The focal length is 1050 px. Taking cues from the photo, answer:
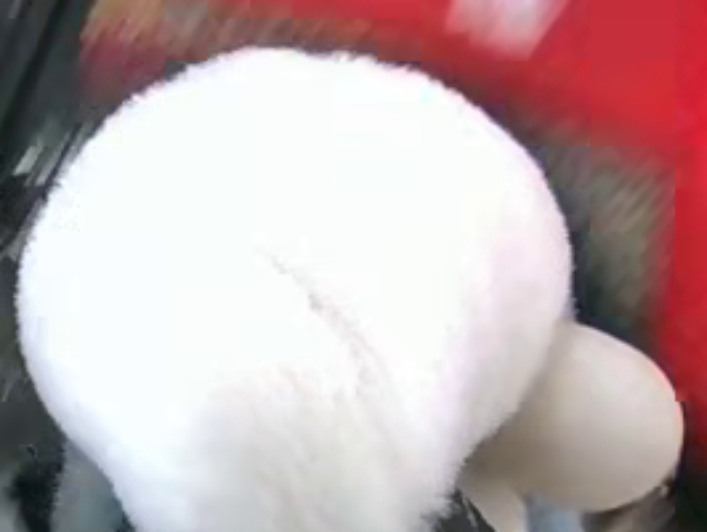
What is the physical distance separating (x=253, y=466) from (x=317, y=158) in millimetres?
25

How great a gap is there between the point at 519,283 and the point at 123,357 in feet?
0.114

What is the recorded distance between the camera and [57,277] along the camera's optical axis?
0.236 ft

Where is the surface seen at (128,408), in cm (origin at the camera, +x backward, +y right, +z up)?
(-6.6, -1.4, -0.9)

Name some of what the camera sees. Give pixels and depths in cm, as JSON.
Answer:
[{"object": "fluffy white pom-pom", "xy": [285, 317], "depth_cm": 6.8}]

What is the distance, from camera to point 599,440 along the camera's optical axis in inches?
4.12

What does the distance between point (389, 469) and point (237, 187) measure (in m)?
0.022

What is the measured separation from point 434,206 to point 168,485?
2.9 centimetres

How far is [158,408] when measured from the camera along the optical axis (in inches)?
2.57

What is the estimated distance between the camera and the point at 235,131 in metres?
0.080

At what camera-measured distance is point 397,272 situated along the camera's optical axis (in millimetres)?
75

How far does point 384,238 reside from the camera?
3.01 inches

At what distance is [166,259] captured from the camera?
0.227 feet

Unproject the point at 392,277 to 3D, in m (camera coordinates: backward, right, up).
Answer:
(-0.075, 0.002, -0.001)

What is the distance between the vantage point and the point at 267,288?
0.069 meters
